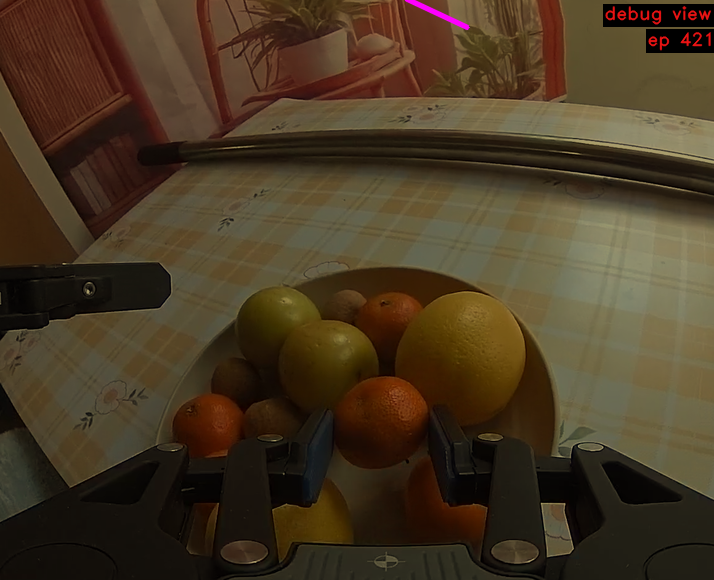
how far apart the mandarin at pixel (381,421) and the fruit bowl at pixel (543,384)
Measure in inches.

3.6 inches

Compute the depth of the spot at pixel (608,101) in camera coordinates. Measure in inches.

46.2 inches

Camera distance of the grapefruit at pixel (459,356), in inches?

6.9 inches

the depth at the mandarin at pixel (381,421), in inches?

5.1 inches

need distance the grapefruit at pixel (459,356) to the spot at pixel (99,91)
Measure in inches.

29.7 inches

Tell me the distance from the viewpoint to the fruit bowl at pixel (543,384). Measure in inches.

7.2 inches

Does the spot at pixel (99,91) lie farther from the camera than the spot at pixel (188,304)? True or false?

true

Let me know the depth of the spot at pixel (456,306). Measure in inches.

7.6 inches

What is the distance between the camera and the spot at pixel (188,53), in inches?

27.1 inches

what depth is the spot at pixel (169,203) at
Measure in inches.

20.1 inches

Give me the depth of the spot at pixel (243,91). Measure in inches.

30.6 inches

